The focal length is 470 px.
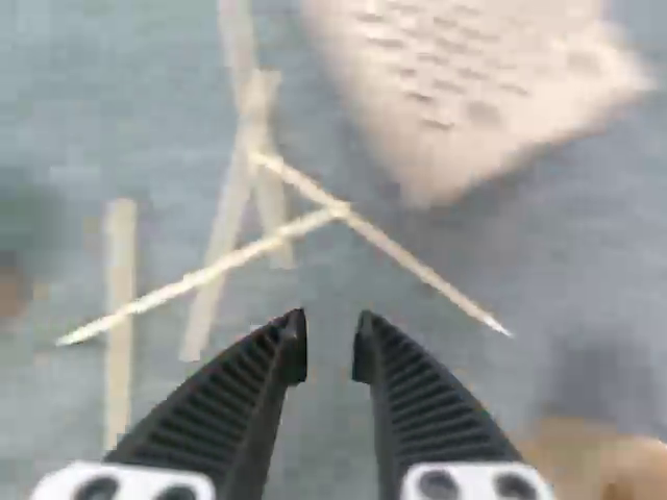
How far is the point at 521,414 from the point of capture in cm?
30.9

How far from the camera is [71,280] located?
0.963 feet

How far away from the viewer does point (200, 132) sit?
306 millimetres

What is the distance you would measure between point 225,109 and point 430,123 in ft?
0.448

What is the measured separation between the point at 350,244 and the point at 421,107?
0.344 feet

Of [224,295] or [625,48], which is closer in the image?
[224,295]

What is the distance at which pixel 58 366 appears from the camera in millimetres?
289

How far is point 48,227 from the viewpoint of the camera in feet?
0.965

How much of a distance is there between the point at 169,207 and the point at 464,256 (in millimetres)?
195

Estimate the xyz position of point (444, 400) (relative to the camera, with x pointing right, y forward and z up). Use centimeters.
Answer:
(2.1, 9.7, -3.1)

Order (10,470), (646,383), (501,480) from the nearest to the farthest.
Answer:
1. (501,480)
2. (10,470)
3. (646,383)

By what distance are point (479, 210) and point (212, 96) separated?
19.3 centimetres

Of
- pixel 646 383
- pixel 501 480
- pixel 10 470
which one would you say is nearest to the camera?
pixel 501 480

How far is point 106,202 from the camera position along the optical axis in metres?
0.298

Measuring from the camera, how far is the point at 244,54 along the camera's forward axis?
12.26 inches

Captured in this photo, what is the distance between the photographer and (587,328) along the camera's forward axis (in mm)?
316

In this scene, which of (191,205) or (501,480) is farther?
(191,205)

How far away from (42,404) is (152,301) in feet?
0.293

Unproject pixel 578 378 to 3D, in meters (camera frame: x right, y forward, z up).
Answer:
(0.156, 0.313, -0.085)

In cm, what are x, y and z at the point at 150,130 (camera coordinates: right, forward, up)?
(-12.4, 30.3, 7.7)

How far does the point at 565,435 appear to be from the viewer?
0.291m

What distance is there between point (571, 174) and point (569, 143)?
0.072 ft
